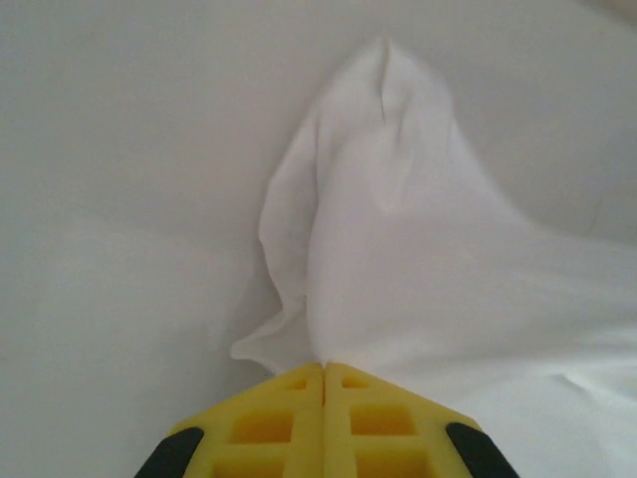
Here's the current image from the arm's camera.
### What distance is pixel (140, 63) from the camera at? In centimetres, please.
25.4 cm, roughly.

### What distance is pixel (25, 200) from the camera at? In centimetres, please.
21.4 cm, roughly.

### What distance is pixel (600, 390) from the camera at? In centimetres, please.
29.5 cm, roughly.

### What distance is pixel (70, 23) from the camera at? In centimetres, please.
24.5 cm, roughly.

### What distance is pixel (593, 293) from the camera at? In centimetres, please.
31.7 cm, roughly.

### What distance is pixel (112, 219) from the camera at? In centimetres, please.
22.5 cm, roughly.

